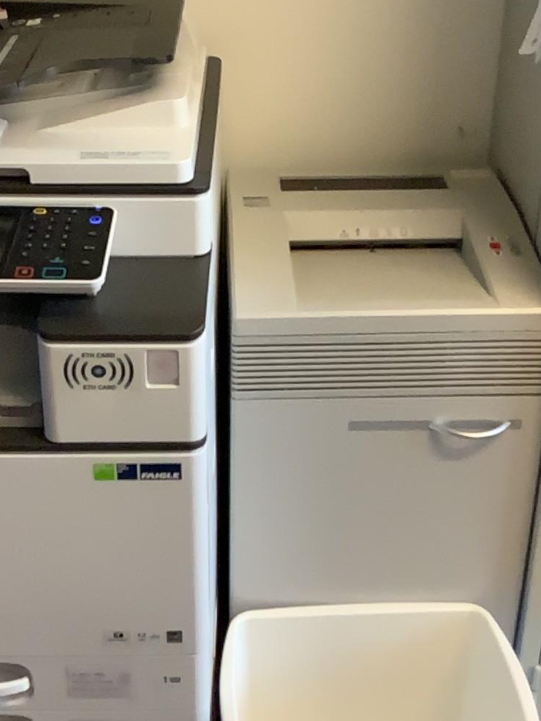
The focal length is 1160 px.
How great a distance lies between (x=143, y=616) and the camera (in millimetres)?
1500

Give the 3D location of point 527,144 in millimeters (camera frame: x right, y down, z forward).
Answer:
(388, -325, 1739)

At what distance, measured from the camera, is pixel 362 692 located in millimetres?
1864

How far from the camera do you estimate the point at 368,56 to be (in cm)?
183

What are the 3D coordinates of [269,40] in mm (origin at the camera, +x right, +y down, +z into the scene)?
(-1, -507, 1808)

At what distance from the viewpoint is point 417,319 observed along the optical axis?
1.53m

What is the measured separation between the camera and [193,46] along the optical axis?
1.79 meters

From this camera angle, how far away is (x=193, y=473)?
1.39 m

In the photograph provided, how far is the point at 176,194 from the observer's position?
1386 mm

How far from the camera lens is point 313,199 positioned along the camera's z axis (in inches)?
69.4

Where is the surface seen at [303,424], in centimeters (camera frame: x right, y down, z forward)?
(4, 9, 161)

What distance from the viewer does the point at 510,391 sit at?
1.61 metres

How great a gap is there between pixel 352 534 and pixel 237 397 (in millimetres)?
296
